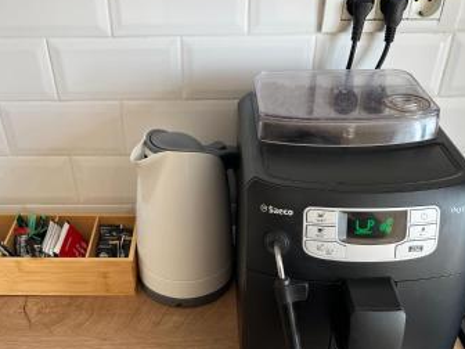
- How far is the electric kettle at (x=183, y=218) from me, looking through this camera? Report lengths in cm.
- 92.2cm, roughly.
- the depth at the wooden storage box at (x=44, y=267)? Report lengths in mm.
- About 1002mm.
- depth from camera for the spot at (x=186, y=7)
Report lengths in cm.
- I'd say 93.3cm.
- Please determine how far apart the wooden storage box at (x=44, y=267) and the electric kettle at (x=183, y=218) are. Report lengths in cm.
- Approximately 21.0cm.
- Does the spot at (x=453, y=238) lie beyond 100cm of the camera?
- No.
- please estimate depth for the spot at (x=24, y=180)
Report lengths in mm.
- 1087mm from the camera.
